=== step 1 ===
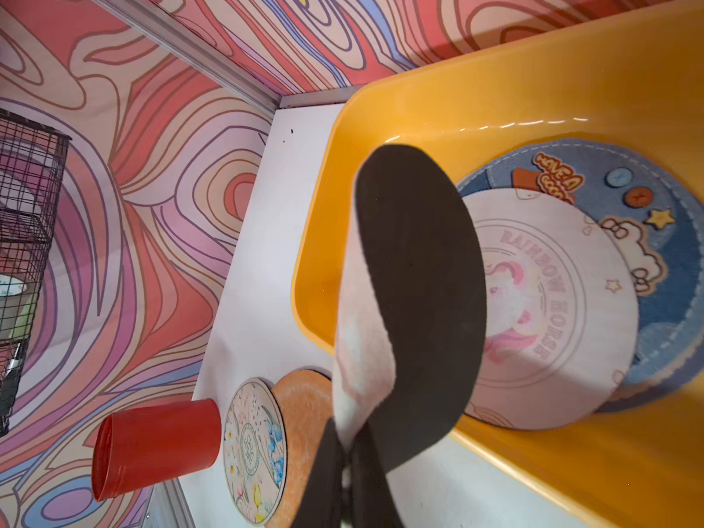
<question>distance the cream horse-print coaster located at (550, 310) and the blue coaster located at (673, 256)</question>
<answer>71 mm</answer>
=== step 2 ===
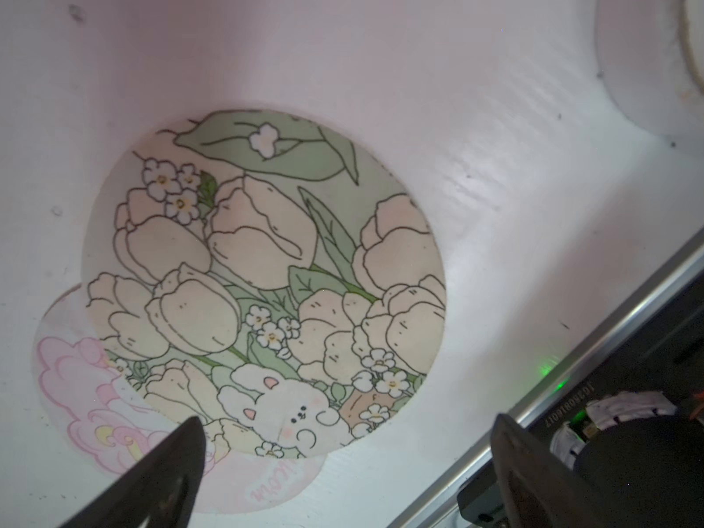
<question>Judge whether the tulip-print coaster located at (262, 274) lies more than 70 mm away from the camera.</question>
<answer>Yep</answer>
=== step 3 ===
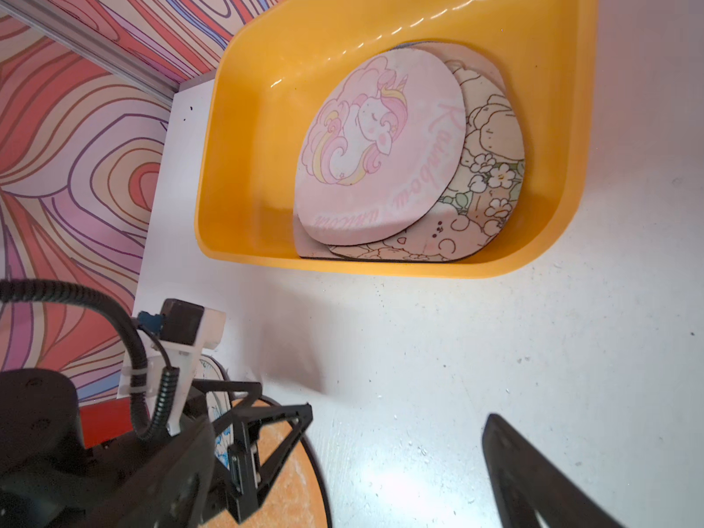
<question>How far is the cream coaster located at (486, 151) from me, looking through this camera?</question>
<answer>223 mm</answer>
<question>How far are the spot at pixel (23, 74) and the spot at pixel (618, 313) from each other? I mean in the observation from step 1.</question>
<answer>693 mm</answer>
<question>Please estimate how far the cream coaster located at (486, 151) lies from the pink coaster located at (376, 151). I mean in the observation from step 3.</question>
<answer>92 mm</answer>
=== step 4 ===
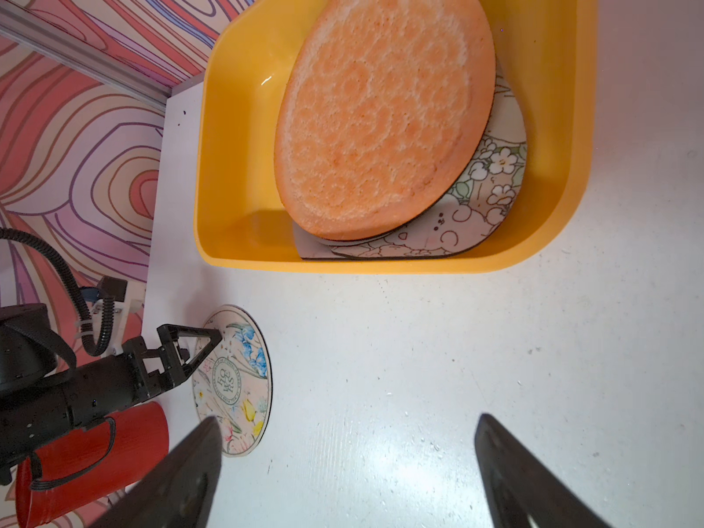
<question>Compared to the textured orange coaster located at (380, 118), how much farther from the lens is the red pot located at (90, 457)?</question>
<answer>155 mm</answer>
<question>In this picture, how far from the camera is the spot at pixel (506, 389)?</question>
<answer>211 mm</answer>
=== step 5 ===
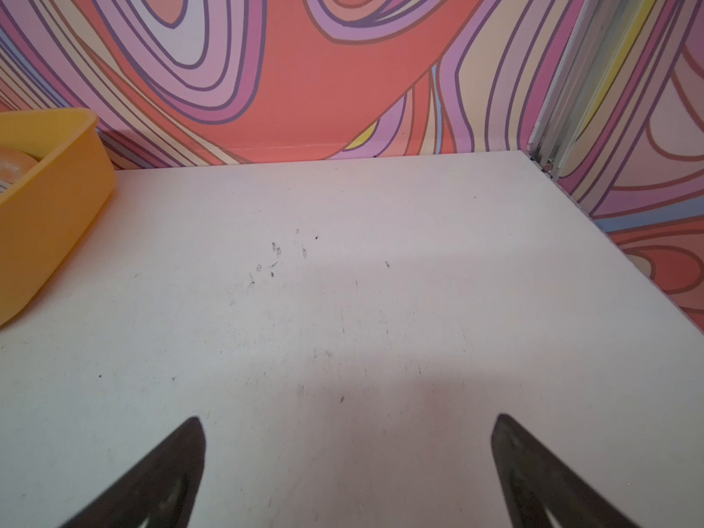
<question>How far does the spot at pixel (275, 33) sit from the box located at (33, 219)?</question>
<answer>277 mm</answer>
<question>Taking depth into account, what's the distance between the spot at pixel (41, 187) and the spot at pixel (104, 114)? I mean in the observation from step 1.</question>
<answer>134 mm</answer>
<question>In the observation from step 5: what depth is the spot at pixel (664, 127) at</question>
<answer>278 mm</answer>
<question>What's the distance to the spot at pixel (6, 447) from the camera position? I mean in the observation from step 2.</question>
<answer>209 mm</answer>
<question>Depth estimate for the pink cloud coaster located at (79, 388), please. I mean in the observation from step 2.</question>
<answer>181 mm</answer>
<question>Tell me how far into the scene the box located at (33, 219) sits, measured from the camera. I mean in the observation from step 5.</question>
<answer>223 mm</answer>
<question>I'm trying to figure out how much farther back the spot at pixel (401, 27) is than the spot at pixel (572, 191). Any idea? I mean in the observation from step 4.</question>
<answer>105 mm</answer>
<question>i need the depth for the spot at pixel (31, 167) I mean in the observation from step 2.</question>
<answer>130 mm</answer>
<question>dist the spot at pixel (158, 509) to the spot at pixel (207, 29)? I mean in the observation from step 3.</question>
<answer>573 mm</answer>
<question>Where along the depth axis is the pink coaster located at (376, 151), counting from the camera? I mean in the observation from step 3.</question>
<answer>268 mm</answer>
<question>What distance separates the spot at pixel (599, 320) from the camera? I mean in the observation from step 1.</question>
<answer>187 mm</answer>
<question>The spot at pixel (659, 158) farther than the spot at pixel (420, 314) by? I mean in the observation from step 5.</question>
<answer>71 mm</answer>
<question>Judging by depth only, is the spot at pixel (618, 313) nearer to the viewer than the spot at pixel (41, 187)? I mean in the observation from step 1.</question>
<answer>Yep</answer>
